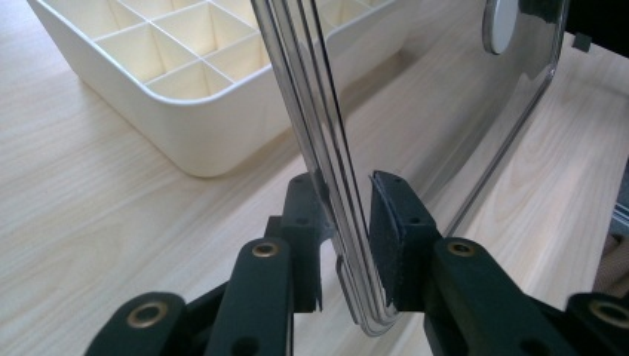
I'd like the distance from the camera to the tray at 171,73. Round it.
21 centimetres.
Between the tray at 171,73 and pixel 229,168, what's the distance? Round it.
7 centimetres.
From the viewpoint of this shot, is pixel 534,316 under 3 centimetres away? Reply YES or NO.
NO.
